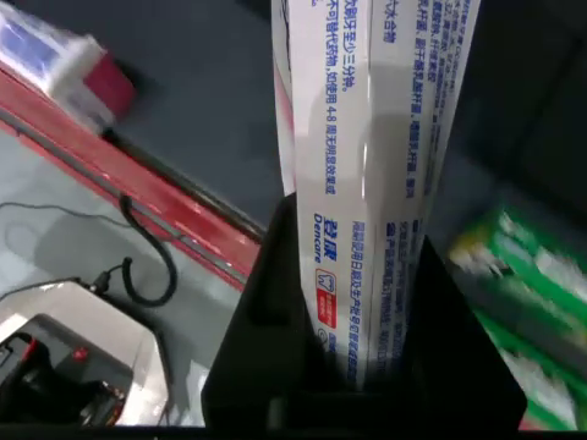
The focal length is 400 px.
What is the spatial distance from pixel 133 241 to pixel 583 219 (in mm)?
1088

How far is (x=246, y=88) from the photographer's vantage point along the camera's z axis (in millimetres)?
298

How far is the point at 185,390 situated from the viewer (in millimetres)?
1088

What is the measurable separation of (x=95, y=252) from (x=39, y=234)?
16.7cm

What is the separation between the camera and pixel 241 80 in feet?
0.983

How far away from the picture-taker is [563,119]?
1.053 ft

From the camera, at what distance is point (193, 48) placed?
0.301 metres

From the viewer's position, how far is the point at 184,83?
0.965 ft

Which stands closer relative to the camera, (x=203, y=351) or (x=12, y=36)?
(x=12, y=36)

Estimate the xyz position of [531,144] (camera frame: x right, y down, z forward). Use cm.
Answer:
(18.7, -5.9, 31.5)

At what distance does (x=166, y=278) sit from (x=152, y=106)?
918 mm

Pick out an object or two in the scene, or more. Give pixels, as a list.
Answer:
- toothpaste box (372, 171)

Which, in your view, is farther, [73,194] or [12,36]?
[73,194]

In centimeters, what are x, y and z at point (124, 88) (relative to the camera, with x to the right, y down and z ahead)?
(-11.3, -8.8, 27.6)

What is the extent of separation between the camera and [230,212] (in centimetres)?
27.8

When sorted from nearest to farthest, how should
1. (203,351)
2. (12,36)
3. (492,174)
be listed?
(12,36)
(492,174)
(203,351)

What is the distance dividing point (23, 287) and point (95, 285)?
0.650 feet

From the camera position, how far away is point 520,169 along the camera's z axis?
0.310m
